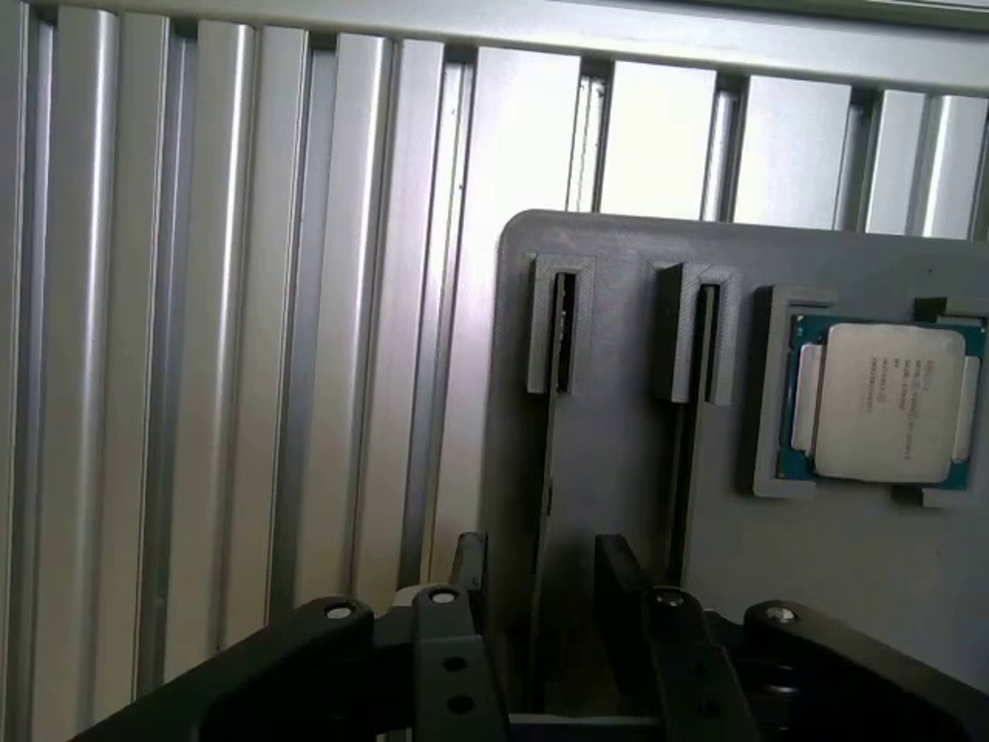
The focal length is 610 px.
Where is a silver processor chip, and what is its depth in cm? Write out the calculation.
Position in the image: (890, 385)
Endpoints: (880, 482), (897, 325)
Apparent span = √((897 - 880)² + (482 - 325)²) = 158 px
Actual span ≈ 4.2 cm
Depth = focal length × actual span / apparent span = 610 × 4.2 / 158 = 16.2 cm
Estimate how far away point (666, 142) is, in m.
0.18
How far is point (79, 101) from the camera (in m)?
0.17
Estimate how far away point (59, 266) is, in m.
0.18
